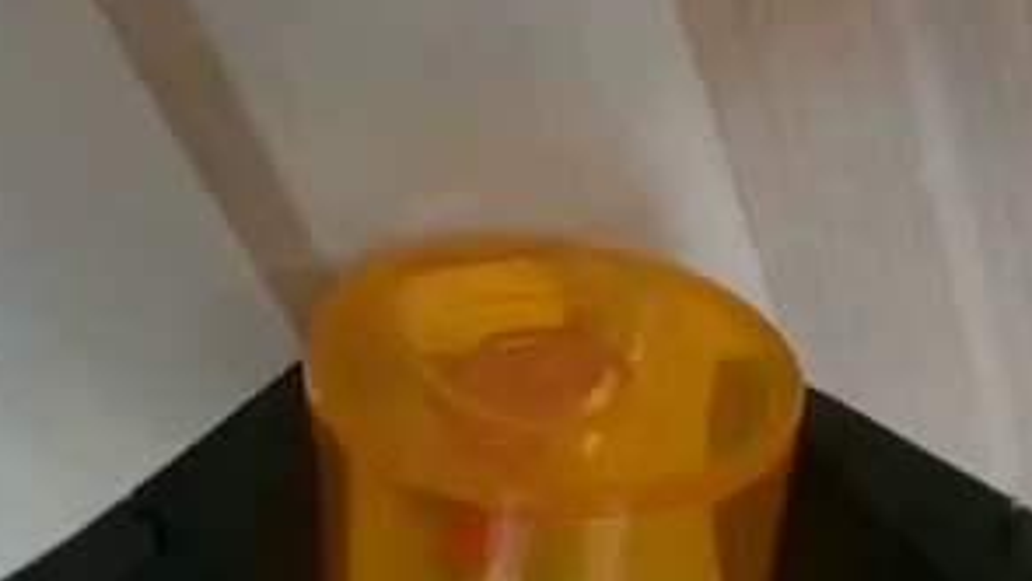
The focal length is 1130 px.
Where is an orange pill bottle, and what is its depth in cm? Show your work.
Location: (536, 523)
Edge pixels: (326, 533), (773, 543)
Size in pixels = √((773 - 326)² + (543 - 533)²) = 447 px
Real size ≈ 3.3 cm
Depth = focal length · real size / size in pixels = 1130 · 3.3 / 447 = 8.3 cm
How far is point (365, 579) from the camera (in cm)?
8.4
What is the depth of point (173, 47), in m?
0.086
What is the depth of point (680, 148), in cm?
9.7
